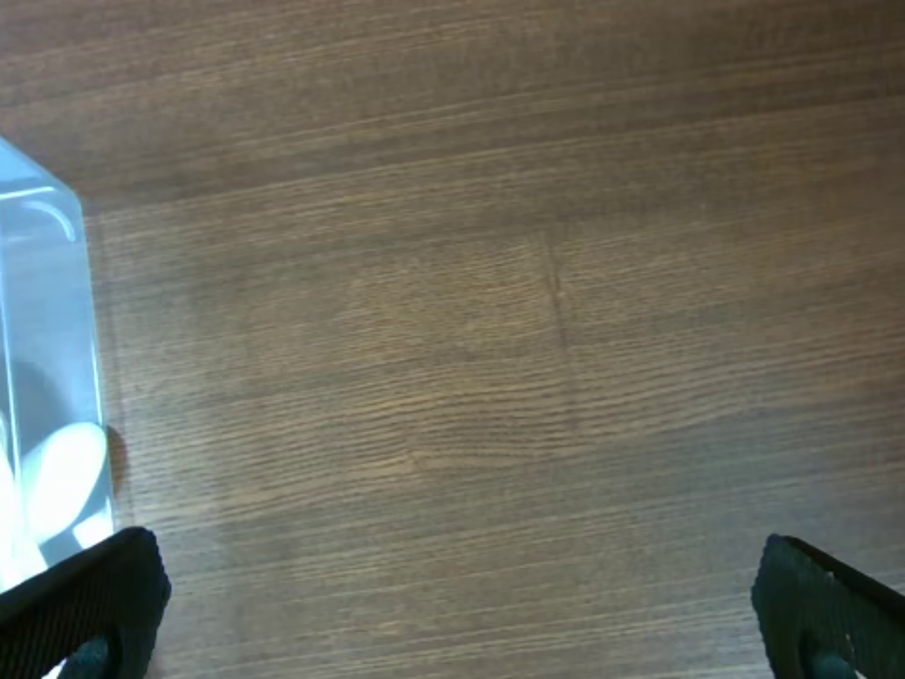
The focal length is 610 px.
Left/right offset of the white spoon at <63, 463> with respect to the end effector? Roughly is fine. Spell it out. left by seventeen centimetres
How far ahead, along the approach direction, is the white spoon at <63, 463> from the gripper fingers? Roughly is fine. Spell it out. fourteen centimetres
